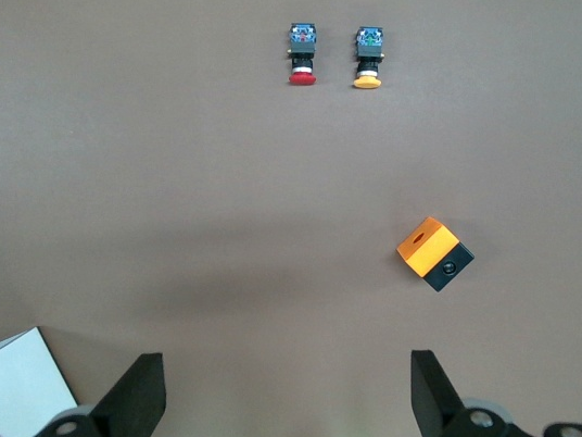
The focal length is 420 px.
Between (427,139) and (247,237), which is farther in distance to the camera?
(247,237)

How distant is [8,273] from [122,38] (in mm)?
413

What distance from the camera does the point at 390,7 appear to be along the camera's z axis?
22.79 inches

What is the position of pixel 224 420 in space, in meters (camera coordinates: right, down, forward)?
(-0.111, 0.337, 0.716)

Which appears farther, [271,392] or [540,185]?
[271,392]

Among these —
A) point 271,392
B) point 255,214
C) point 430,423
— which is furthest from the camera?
point 271,392

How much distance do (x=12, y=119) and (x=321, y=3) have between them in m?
0.49

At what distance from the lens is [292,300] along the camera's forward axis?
0.67m

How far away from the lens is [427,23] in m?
0.58

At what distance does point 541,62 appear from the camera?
22.66 inches

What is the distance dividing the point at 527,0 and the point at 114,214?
68.6cm

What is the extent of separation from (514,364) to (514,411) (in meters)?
0.08

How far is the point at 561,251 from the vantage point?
2.041 ft

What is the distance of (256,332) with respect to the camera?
26.90 inches

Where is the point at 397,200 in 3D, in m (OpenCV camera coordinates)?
(0.162, -0.027, 0.628)

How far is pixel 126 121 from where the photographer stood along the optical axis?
0.64 metres

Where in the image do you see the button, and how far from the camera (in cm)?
[303, 53], 57.6 cm

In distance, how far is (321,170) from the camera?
62.9 centimetres
